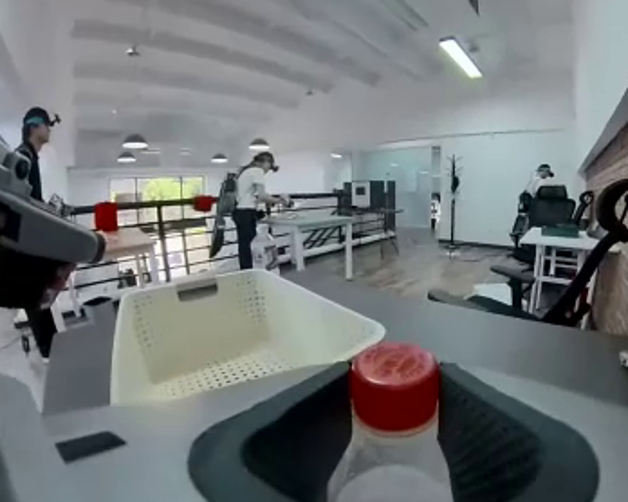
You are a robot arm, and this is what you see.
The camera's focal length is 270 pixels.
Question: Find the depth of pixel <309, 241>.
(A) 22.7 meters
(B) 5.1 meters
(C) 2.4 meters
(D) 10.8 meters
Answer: B

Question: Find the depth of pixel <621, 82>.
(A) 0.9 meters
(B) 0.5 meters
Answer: B

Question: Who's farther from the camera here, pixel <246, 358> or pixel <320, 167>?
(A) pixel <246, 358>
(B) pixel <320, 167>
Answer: B

